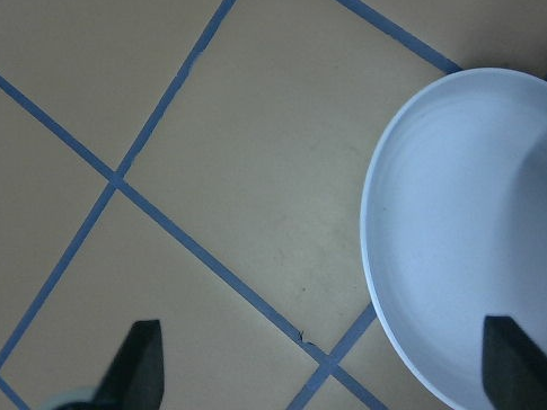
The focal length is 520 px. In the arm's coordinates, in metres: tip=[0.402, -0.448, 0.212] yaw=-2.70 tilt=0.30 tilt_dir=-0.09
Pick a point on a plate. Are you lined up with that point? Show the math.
Plate: pixel (499, 210)
Spot straight below the gripper: (370, 243)
Offset right in the picture ≈ 0.079 m
Offset up in the picture ≈ 0.016 m
Picture right, in the arm's axes = (cos(yaw), sin(yaw)) = (cos(-2.70), sin(-2.70)) = (-0.904, -0.427)
Picture up, in the arm's axes = (-sin(yaw), cos(yaw)) = (0.427, -0.904)
Move = offset right × picture right + offset up × picture up = 0.079 × (-0.904, -0.427) + 0.016 × (0.427, -0.904) = (-0.065, -0.048) m
New position = tip + move = (0.402, -0.448) + (-0.065, -0.048) = (0.337, -0.496) m
Length of the move = √((-0.065)² + (-0.048)²) = 0.081 m
Lined up (within 0.02 m)? 0.081 ≥ 0.02, so no
